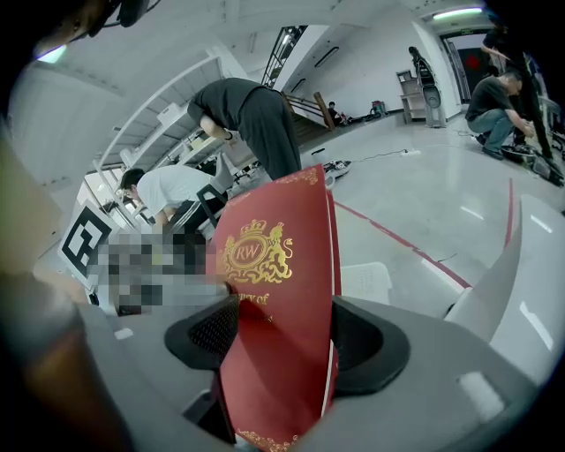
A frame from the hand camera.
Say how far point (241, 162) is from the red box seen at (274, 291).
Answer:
1.436 m
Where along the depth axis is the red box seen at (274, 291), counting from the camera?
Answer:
0.092 m
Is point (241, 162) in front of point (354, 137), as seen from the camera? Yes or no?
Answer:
yes
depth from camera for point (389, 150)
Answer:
1.244 m
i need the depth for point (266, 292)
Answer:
0.094 m
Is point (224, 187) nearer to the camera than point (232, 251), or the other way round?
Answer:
point (232, 251)
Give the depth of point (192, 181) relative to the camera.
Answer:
0.775 m
